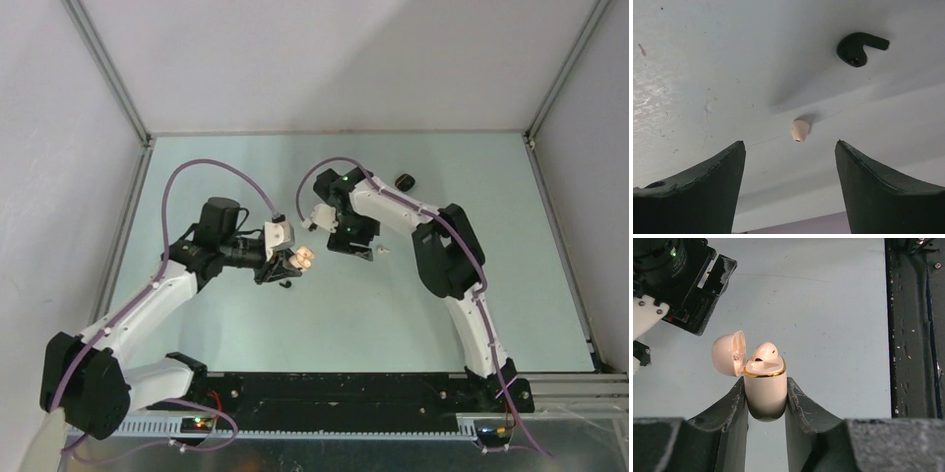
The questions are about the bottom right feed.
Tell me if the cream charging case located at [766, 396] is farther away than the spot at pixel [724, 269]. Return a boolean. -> false
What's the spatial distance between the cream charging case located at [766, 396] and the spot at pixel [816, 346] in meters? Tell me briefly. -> ~0.23 m
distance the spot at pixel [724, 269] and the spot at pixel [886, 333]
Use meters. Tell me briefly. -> Estimated: 0.26 m.
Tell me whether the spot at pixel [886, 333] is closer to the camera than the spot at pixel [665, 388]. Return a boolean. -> false
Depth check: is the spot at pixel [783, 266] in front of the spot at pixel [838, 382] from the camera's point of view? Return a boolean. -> false
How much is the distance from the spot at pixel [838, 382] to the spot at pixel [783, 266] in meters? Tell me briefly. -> About 0.22 m.
